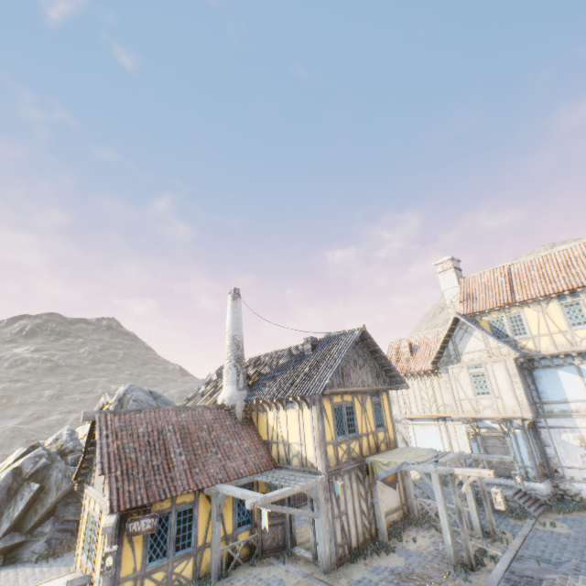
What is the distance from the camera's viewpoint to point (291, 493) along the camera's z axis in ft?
33.0

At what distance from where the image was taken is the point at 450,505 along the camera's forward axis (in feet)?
41.8

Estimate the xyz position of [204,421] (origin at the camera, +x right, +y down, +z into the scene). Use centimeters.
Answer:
(-404, 589, 1341)

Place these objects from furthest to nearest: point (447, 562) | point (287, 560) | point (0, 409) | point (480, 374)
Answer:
1. point (0, 409)
2. point (480, 374)
3. point (287, 560)
4. point (447, 562)

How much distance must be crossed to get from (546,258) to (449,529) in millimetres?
15840

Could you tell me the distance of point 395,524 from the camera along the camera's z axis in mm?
13086

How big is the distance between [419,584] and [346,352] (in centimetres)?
769

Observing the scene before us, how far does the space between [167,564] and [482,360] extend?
17715mm

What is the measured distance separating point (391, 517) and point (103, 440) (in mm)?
12449

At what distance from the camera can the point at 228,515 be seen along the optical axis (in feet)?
37.3

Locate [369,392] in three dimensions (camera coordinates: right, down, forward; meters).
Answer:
(3.85, 5.00, 14.76)

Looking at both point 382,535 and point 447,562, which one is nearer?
point 447,562

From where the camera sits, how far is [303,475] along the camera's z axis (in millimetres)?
11320

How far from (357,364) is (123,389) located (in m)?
15.1

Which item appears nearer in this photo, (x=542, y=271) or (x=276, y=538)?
(x=276, y=538)

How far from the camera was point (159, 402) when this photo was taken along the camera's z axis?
67.4ft

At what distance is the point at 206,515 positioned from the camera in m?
10.9

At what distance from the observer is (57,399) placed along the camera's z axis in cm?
5747

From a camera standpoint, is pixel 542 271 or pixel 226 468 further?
pixel 542 271

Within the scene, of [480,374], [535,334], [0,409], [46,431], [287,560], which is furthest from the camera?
[0,409]

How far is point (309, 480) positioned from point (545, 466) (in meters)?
13.3

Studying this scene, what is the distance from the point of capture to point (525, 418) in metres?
15.7

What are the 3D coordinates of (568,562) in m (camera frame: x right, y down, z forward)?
(9.09, 8.91, 9.68)
